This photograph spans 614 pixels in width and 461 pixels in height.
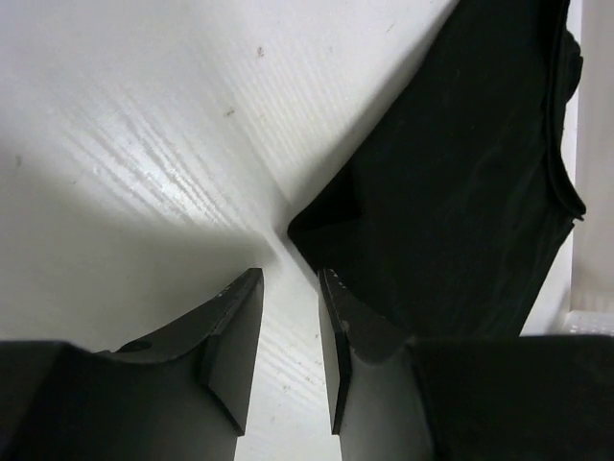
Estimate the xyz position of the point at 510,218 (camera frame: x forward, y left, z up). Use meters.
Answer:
(0.328, -0.186, 0.015)

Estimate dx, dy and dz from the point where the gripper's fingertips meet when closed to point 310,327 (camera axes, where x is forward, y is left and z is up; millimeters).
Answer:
(38, -10, -29)

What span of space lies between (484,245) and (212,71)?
267 millimetres

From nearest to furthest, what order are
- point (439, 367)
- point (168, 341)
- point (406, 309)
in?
point (439, 367) → point (168, 341) → point (406, 309)

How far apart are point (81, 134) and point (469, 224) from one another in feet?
0.844

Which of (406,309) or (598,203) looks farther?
(598,203)

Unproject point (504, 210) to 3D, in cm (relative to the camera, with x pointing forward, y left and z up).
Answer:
(31.2, -17.1, 2.1)

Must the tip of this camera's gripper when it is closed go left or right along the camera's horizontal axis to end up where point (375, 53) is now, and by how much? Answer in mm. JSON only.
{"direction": "right", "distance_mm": 40}

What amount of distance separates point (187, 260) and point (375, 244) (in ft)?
0.341

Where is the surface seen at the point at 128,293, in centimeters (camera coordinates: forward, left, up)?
(12.0, 5.5, -1.9)

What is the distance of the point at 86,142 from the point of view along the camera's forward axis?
0.335 feet

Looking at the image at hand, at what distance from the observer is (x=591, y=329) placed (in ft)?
2.155

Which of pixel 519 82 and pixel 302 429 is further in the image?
pixel 519 82

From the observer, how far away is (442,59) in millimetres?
201

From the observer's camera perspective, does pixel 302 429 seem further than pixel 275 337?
Yes

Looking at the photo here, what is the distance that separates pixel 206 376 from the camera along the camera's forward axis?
0.074m

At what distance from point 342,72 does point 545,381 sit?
0.154m

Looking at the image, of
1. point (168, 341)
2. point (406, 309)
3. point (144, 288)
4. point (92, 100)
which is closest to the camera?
point (168, 341)

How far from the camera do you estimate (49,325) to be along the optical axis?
10.7cm

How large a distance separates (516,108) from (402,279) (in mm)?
169

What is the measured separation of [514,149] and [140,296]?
0.297 metres

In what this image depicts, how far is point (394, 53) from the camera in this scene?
18.1cm

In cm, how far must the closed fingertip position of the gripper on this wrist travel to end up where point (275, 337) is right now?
3.8

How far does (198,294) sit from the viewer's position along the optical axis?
13.8 centimetres

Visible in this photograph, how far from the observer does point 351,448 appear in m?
0.084

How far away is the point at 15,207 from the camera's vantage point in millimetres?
95

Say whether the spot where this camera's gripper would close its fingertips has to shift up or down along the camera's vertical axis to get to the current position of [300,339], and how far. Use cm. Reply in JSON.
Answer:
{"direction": "down", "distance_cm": 3.4}
